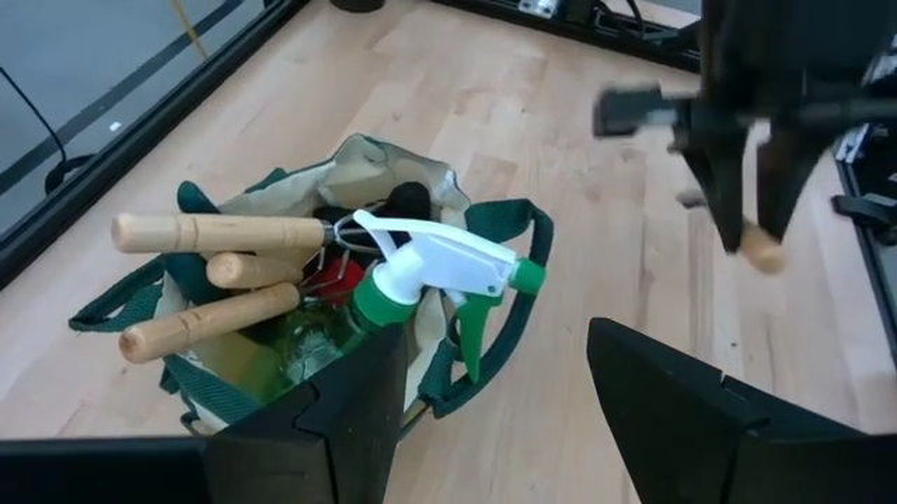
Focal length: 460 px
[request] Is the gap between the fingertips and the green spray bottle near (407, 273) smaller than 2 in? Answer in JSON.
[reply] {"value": false}
